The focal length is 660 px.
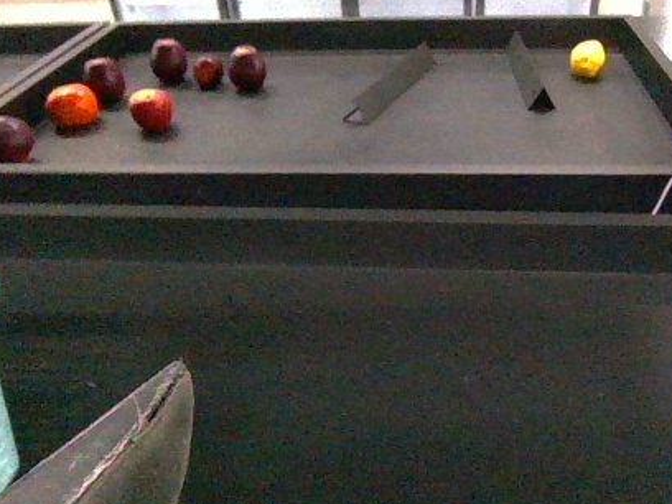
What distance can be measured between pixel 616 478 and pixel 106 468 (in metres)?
0.544

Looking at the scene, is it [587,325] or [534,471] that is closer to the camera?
[534,471]

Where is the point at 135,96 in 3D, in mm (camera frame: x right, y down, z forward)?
(-359, -282, 1224)

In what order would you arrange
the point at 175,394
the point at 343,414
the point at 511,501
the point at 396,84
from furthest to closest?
the point at 396,84 > the point at 343,414 > the point at 511,501 > the point at 175,394

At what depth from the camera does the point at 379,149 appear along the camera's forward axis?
1.096 m

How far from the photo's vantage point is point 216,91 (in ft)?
4.590

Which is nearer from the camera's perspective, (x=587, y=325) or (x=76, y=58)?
(x=587, y=325)

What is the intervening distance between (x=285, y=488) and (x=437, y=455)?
0.133 m

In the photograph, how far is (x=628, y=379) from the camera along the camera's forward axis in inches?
24.43

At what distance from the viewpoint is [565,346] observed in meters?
0.665

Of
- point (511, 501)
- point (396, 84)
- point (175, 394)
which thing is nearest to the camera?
point (175, 394)

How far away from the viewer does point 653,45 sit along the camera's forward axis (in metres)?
1.235

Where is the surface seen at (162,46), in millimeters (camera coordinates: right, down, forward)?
(-364, -434, 1423)

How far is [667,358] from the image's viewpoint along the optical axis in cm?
63.7

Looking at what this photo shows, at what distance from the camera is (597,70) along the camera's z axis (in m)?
1.291

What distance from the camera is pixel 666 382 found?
61.1 cm

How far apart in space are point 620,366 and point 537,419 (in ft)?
0.379

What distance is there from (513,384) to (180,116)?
2.962 feet

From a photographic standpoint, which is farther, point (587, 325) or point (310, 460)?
point (587, 325)

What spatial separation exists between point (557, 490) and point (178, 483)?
1.643ft

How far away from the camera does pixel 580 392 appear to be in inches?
24.14

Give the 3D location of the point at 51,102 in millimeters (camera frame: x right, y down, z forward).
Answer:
(-517, -274, 1254)

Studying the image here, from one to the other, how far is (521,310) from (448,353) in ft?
0.349
